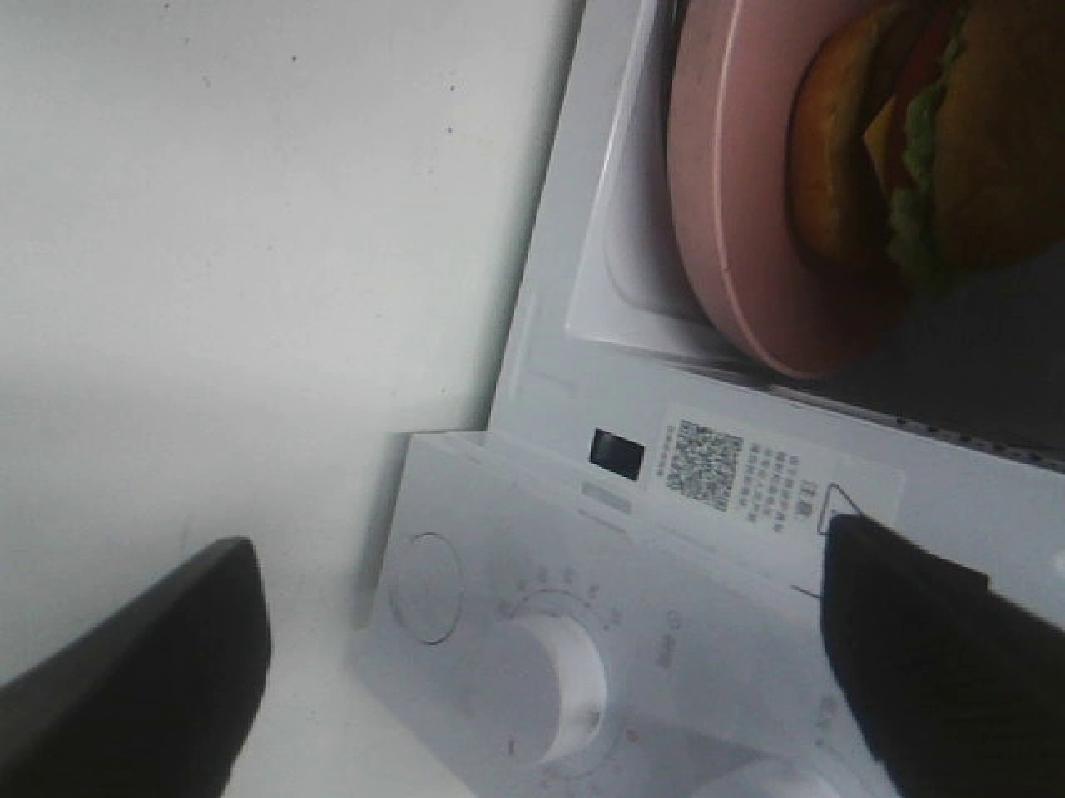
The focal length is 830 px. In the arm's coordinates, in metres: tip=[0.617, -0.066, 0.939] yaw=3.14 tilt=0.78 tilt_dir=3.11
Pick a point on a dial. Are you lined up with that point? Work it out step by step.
Dial: pixel (556, 672)
Spot straight below the gripper: (97, 318)
Error right in the picture ≈ 0.053 m
Error up in the picture ≈ -0.079 m
Picture right, in the arm's axes = (cos(yaw), sin(yaw)) = (cos(3.14), sin(3.14)) = (-1.000, 0.002)
Picture up, in the arm's axes = (-sin(yaw), cos(yaw)) = (-0.002, -1.000)
Move = error right · picture right + error up · picture up = 0.053 · (-1.000, 0.002) + (-0.079) · (-0.002, -1.000) = (-0.053, 0.079) m
Target = tip + move = (0.617, -0.066) + (-0.053, 0.079) = (0.564, 0.013) m
Length of the move = √((-0.053)² + 0.079²) = 0.095 m
Lined up (within 0.02 m)? 0.095 ≥ 0.02, so no
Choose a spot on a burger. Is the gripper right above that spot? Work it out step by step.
Burger: pixel (932, 150)
Spot straight below the gripper: (97, 318)
Error right in the picture ≈ 0.236 m
Error up in the picture ≈ 0.036 m
Picture right, in the arm's axes = (cos(yaw), sin(yaw)) = (cos(3.14), sin(3.14)) = (-1.000, 0.002)
Picture up, in the arm's axes = (-sin(yaw), cos(yaw)) = (-0.002, -1.000)
Move = error right · picture right + error up · picture up = 0.236 · (-1.000, 0.002) + 0.036 · (-0.002, -1.000) = (-0.236, -0.036) m
Target = tip + move = (0.617, -0.066) + (-0.236, -0.036) = (0.381, -0.102) m
Length of the move = √((-0.236)² + (-0.036)²) = 0.239 m
Lined up (within 0.02 m)? 0.239 ≥ 0.02, so no
